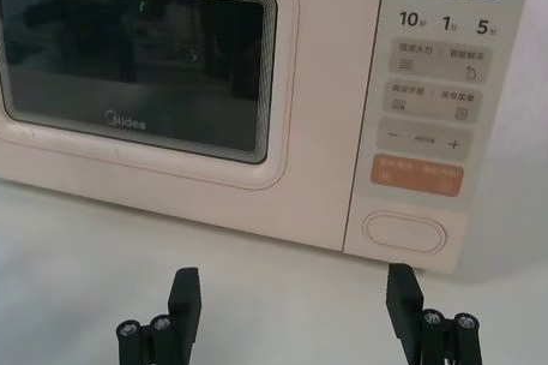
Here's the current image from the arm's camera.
How long is the button in centimetres? No need to be exact. Write numbers in words.
Answer: six centimetres
How far would I have to move to get from the button located at [407, 233] to the door located at [134, 59] in a straight line in centimetres? No need to be exact. Write numbers in words.
Answer: twenty-three centimetres
